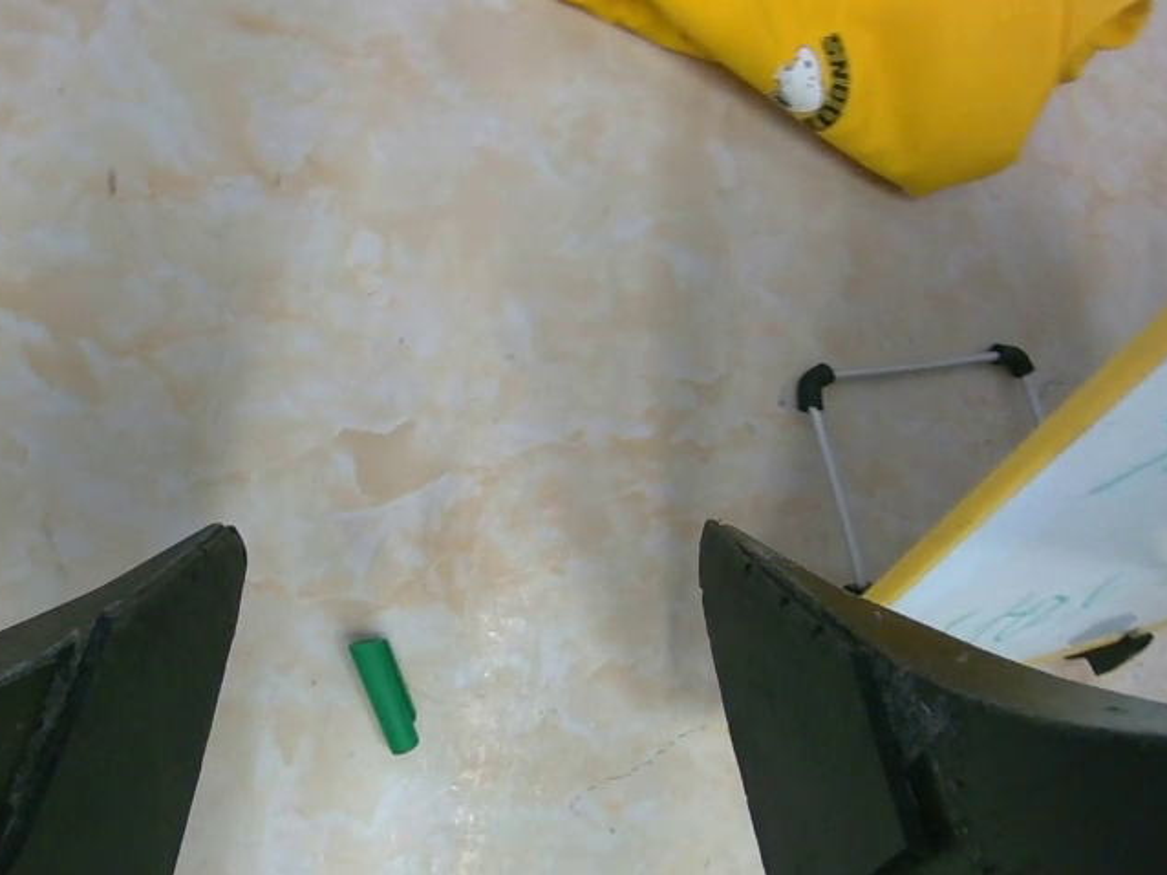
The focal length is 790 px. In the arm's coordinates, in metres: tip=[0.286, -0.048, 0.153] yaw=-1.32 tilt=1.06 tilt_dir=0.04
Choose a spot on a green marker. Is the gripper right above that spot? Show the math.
Green marker: at (372, 650)
Spot straight below the gripper: (330, 552)
Error right in the picture ≈ 0.014 m
Error up in the picture ≈ -0.034 m
Picture right, in the arm's axes = (cos(yaw), sin(yaw)) = (cos(-1.32), sin(-1.32)) = (0.248, -0.969)
Picture up, in the arm's axes = (-sin(yaw), cos(yaw)) = (0.969, 0.248)
Move = error right × picture right + error up × picture up = 0.014 × (0.248, -0.969) + (-0.034) × (0.969, 0.248) = (-0.029, -0.022) m
Goal = tip + move = (0.286, -0.048) + (-0.029, -0.022) = (0.257, -0.070) m
Length of the move = √((-0.029)² + (-0.022)²) = 0.036 m
Lined up (within 0.02 m)? 0.036 ≥ 0.02, so no
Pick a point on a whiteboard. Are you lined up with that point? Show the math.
Whiteboard: at (1078, 553)
Spot straight below the gripper: (330, 552)
Error right in the picture ≈ 0.219 m
Error up in the picture ≈ -0.001 m
Picture right, in the arm's axes = (cos(yaw), sin(yaw)) = (cos(-1.32), sin(-1.32)) = (0.248, -0.969)
Picture up, in the arm's axes = (-sin(yaw), cos(yaw)) = (0.969, 0.248)
Move = error right × picture right + error up × picture up = 0.219 × (0.248, -0.969) + (-0.001) × (0.969, 0.248) = (0.053, -0.212) m
Goal = tip + move = (0.286, -0.048) + (0.053, -0.212) = (0.339, -0.260) m
Length of the move = √(0.053² + (-0.212)²) = 0.219 m
Lined up (within 0.02 m)? 0.219 ≥ 0.02, so no
